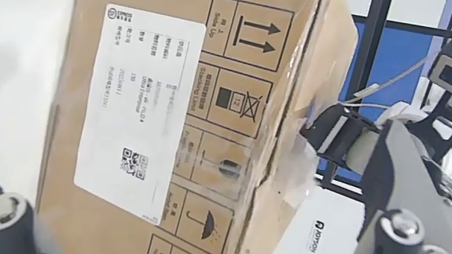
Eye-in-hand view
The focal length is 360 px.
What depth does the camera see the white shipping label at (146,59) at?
21.3 cm.

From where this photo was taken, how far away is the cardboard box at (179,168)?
21.5 cm.

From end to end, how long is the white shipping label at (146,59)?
12.7 cm.

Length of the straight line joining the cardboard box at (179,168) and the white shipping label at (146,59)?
6.8 cm.

